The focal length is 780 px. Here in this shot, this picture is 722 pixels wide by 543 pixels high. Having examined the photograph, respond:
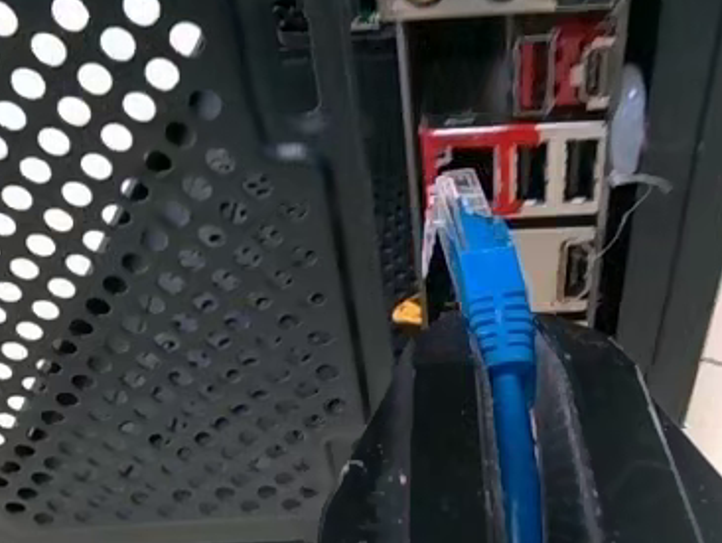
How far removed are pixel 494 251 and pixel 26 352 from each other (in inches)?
4.13

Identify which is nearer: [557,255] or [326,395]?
[557,255]

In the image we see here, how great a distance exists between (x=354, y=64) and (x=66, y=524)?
0.466ft

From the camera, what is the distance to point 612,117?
127 millimetres

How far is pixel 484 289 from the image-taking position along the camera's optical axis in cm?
9.4

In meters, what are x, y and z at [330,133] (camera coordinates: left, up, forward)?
(0.005, 0.022, 0.127)

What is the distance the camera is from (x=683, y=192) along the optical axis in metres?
0.13

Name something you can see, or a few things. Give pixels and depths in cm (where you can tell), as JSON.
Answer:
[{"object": "blue ethernet cable", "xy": [496, 299]}, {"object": "port", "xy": [470, 164], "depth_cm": 13.3}]

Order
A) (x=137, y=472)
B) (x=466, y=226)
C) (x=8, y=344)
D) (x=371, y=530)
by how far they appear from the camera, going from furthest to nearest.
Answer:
(x=137, y=472) > (x=8, y=344) > (x=466, y=226) > (x=371, y=530)

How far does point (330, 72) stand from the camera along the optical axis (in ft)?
0.40

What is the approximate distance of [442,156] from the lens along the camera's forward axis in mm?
132

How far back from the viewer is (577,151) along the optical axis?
5.16 inches

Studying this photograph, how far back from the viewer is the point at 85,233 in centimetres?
14.0

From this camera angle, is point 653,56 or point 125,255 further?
point 125,255

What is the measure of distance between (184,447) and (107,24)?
0.331 feet

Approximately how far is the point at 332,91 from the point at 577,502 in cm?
7.8

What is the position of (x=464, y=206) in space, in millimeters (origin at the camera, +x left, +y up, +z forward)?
(-15, 9, 112)

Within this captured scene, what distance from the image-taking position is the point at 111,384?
6.52 inches
